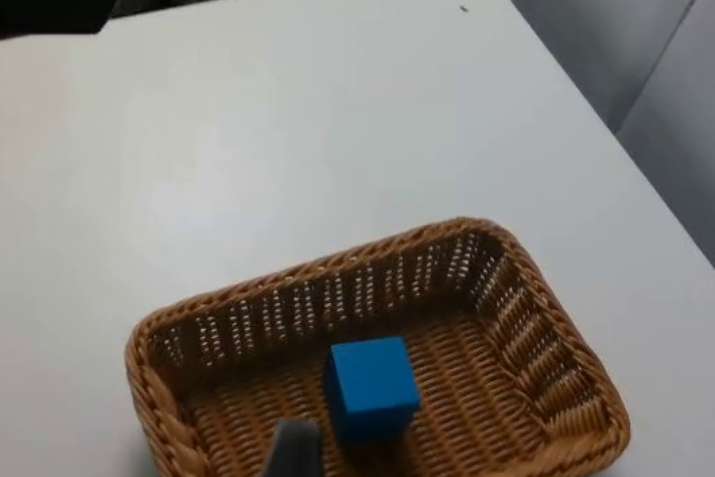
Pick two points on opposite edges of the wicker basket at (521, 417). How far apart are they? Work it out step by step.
Actual span ≈ 28.9 cm
Edges: (159, 467), (580, 338)
Span in pixels = √((580 - 159)² + (467 - 338)²) = 440 px
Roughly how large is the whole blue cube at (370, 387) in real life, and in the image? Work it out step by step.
Actual span ≈ 6.5 cm
Edges: (362, 341), (379, 436)
Span in pixels = √((379 - 362)² + (436 - 341)²) = 97 px
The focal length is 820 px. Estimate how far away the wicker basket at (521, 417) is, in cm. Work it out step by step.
Distance from the camera = focal length × actual span / span in pixels = 820 × 28.9 / 440 = 53.9 cm
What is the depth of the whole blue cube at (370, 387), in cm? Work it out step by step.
Distance from the camera = focal length × actual span / span in pixels = 820 × 6.5 / 97 = 54.9 cm
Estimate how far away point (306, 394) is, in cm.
57.5
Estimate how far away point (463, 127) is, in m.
0.740
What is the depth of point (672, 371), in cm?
62.3
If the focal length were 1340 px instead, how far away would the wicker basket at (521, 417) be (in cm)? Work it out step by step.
Distance from the camera = focal length × actual span / span in pixels = 1340 × 28.9 / 440 = 88.0 cm
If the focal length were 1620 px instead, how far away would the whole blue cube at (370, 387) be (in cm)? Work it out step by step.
Distance from the camera = focal length × actual span / span in pixels = 1620 × 6.5 / 97 = 108.6 cm
